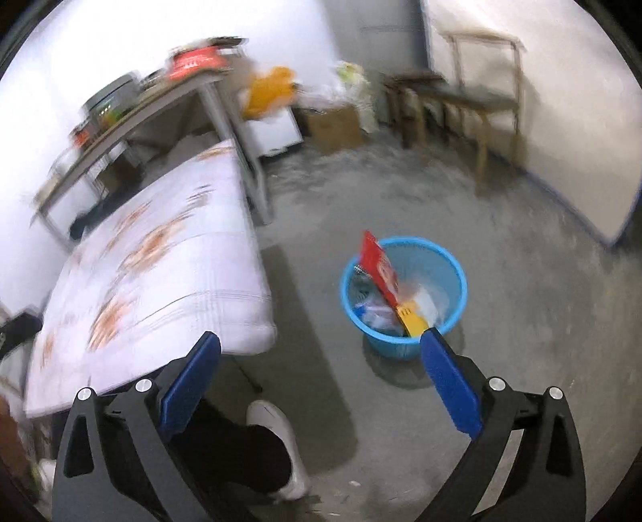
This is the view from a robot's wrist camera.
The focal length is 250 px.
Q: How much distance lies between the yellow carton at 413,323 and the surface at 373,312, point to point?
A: roughly 7.9 cm
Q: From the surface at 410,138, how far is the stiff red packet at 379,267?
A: Straight line: 126.5 cm.
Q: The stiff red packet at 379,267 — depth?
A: It's roughly 45.8 cm from the lens.
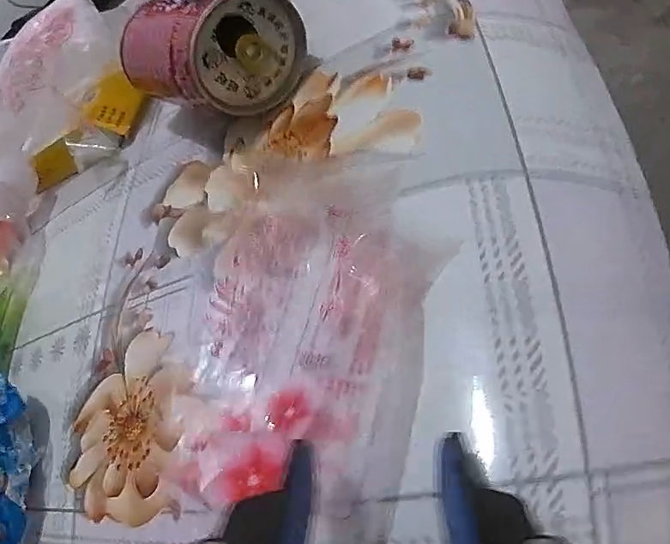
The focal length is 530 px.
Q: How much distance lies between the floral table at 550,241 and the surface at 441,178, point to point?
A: roughly 4.5 cm
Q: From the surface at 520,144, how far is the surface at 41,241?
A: Straight line: 32.7 cm.
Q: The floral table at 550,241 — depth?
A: It's roughly 16.2 cm from the lens.
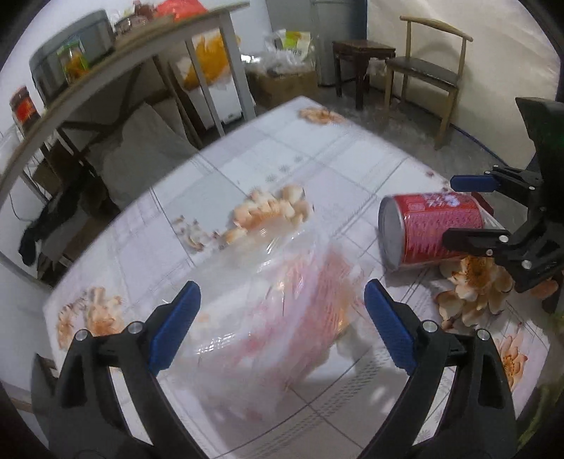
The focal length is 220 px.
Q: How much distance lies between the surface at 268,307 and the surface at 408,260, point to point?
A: roughly 12.1 cm
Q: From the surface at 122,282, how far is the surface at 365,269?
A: Straight line: 29.3 cm.
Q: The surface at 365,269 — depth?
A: It's roughly 18.8 cm from the lens.
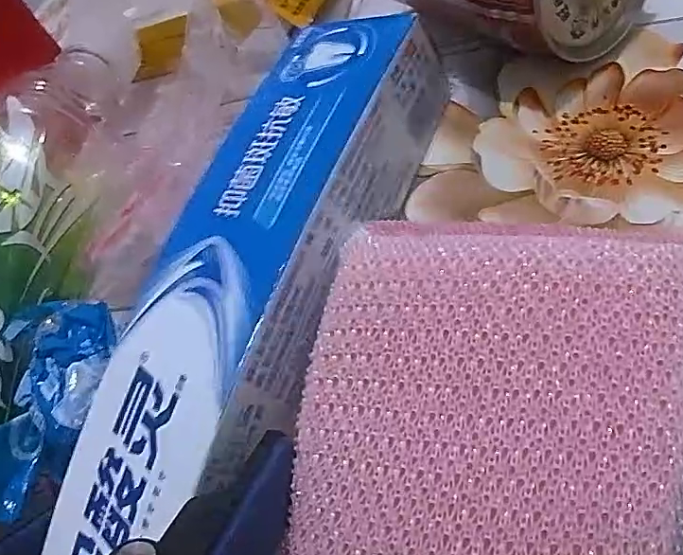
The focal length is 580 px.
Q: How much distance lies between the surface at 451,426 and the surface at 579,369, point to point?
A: roughly 2.6 cm
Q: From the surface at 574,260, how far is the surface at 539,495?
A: Straight line: 4.7 cm.
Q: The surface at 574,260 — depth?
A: It's roughly 10.8 cm from the lens.
